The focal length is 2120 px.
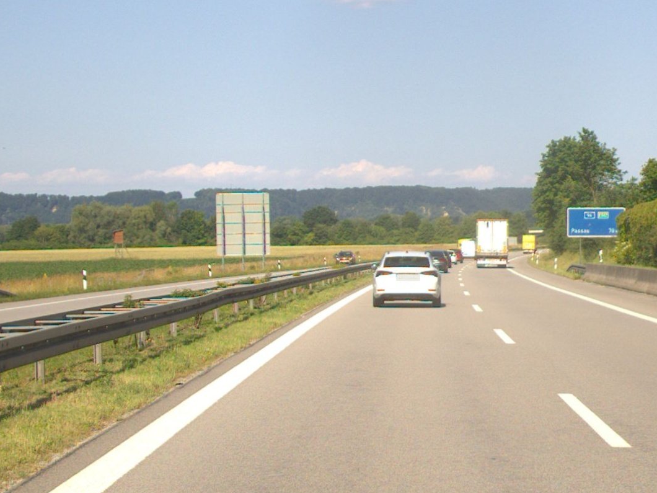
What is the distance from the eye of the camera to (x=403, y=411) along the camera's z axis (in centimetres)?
1973

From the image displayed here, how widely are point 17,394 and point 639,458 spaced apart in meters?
7.04

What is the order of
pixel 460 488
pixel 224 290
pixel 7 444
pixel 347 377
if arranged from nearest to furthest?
pixel 460 488, pixel 7 444, pixel 347 377, pixel 224 290

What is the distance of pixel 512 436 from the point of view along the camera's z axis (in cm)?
1737

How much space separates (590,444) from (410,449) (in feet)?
4.81

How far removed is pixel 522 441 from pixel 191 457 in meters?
2.80

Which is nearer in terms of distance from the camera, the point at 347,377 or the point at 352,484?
the point at 352,484

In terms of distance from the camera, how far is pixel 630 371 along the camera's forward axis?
25.8 m

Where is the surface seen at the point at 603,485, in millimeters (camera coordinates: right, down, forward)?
(1802, 1554, 13858)

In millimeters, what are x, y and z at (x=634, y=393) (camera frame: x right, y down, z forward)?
(3223, 1534, 22211)

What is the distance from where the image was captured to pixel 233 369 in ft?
86.3

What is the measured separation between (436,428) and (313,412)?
188 centimetres

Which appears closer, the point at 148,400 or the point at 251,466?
the point at 251,466

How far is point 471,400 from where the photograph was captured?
2126cm

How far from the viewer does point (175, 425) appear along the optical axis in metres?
18.4

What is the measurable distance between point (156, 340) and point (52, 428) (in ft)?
45.0

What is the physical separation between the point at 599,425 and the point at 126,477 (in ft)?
18.2

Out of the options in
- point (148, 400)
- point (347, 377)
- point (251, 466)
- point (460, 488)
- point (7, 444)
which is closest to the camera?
point (460, 488)

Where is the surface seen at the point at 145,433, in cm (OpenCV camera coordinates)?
(-150, 153, 1757)

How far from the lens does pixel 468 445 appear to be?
16.6 metres

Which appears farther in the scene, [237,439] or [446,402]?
[446,402]

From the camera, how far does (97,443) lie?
55.1 ft

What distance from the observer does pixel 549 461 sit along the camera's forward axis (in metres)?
15.4
